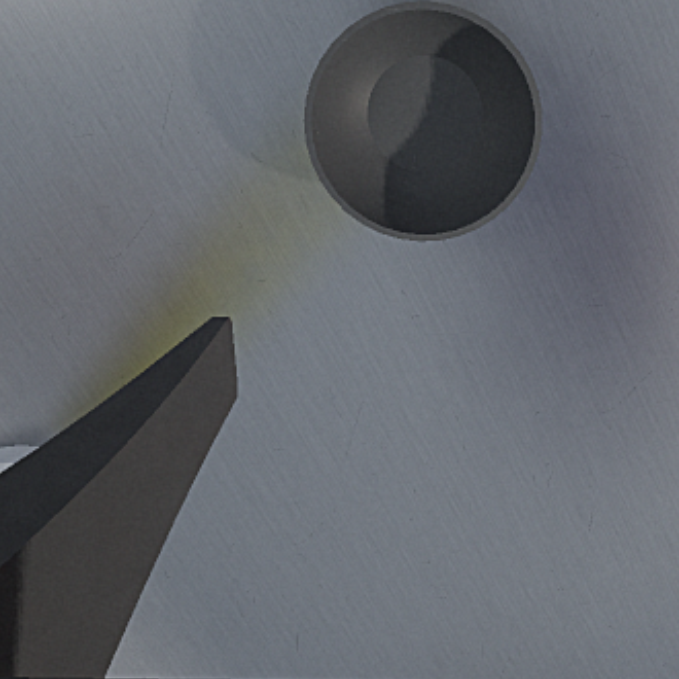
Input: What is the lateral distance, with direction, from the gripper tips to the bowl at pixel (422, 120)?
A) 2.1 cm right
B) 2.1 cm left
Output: B
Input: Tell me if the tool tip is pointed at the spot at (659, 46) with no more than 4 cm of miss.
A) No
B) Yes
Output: A
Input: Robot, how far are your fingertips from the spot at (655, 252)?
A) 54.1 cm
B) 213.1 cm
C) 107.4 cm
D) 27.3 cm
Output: D
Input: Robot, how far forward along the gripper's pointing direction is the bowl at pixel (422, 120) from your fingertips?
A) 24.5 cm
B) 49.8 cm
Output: A
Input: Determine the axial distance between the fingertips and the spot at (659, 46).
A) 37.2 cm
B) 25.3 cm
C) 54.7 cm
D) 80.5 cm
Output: B
